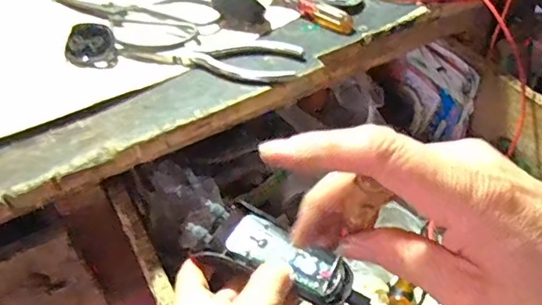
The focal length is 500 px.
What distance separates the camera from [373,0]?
469 mm

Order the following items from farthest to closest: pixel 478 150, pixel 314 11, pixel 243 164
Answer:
pixel 243 164
pixel 314 11
pixel 478 150

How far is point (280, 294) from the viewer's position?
294 mm

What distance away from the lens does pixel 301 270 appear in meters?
0.33

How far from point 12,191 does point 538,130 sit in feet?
1.50

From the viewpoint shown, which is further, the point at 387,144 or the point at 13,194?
the point at 13,194

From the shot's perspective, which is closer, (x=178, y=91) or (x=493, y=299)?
(x=493, y=299)

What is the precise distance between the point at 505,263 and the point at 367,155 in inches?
2.80

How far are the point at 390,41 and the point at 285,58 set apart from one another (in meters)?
0.13

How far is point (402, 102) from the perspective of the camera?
0.58m

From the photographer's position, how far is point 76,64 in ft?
1.38

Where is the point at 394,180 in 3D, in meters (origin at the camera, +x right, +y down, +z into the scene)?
(0.051, 0.011, 0.206)

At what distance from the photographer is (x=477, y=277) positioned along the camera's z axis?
0.695 ft

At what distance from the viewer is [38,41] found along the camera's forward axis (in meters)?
0.46

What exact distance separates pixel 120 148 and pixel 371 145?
0.674ft

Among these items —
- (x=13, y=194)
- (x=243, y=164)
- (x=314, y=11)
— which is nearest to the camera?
(x=13, y=194)

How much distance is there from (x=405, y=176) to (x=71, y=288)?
344 millimetres

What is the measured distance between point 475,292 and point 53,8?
0.46 m

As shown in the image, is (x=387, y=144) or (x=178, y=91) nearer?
(x=387, y=144)

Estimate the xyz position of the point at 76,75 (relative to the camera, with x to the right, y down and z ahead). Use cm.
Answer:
(-16.1, -6.4, 41.6)

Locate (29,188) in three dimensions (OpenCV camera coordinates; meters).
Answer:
(-0.158, 0.023, 0.329)

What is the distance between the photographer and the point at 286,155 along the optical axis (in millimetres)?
215

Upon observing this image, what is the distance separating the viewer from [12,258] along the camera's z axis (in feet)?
1.30
